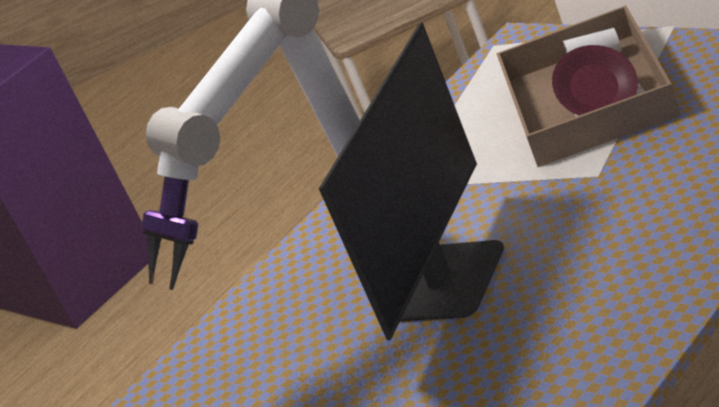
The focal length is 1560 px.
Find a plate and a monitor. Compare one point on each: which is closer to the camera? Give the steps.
Plate: at (593, 78), depth ≈ 320.6 cm
Monitor: at (409, 197), depth ≈ 276.9 cm
Depths: 276.9 < 320.6
Closer to the camera: monitor
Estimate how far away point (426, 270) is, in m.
2.856
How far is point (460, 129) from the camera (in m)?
2.986
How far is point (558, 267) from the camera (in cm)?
280.6
